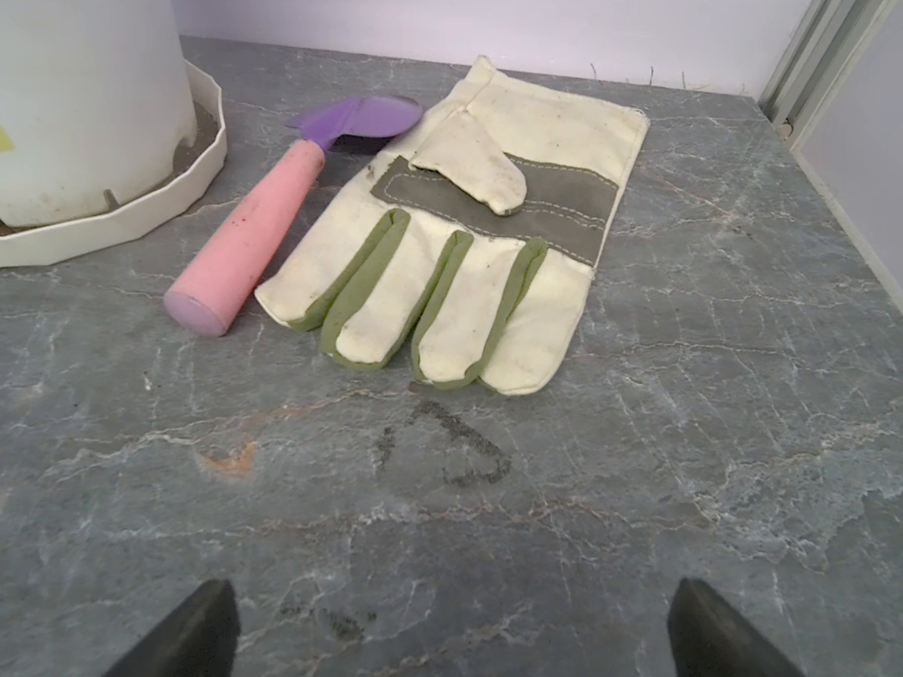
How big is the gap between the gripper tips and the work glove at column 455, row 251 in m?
0.166

